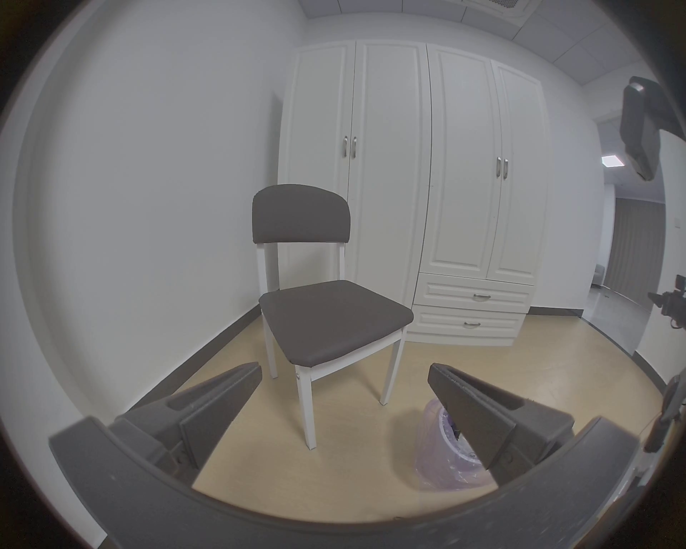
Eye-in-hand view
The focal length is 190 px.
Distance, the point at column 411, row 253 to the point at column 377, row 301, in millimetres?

449 millimetres

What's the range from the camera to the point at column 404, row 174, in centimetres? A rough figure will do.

80 centimetres

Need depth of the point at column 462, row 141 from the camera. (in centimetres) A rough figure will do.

69 centimetres

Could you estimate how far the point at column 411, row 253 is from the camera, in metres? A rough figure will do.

0.91 metres

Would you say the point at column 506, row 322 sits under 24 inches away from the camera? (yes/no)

no

